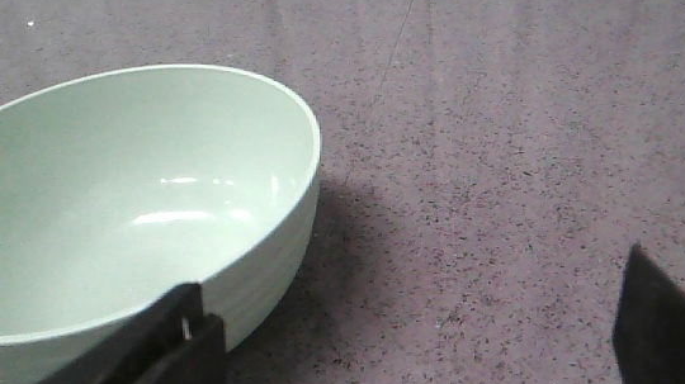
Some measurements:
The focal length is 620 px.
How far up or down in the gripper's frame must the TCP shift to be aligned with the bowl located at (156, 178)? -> 7.8 cm down.
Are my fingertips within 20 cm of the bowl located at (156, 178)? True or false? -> False.
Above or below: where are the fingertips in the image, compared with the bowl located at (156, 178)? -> Below.
